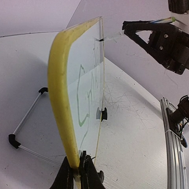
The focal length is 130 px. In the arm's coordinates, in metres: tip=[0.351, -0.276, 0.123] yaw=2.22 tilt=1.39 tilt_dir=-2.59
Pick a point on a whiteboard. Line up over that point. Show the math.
Whiteboard: at (59, 98)
Spot straight below the gripper: (42, 186)
Gap right in the picture ≈ -0.035 m (measured parallel to the ground, though from here the point appears right of the landing spot)
Gap up in the picture ≈ -0.003 m
Picture right, in the arm's axes = (cos(yaw), sin(yaw)) = (cos(2.22), sin(2.22)) = (-0.605, 0.797)
Picture up, in the arm's axes = (-sin(yaw), cos(yaw)) = (-0.797, -0.605)
Move = gap right · picture right + gap up · picture up = -0.035 · (-0.605, 0.797) + (-0.003) · (-0.797, -0.605) = (0.024, -0.026) m
Target = tip + move = (0.351, -0.276) + (0.024, -0.026) = (0.375, -0.302) m
Distance to move = √(0.024² + (-0.026)²) = 0.035 m
Lined up to begin with (within 0.02 m)? 0.035 ≥ 0.02, so no
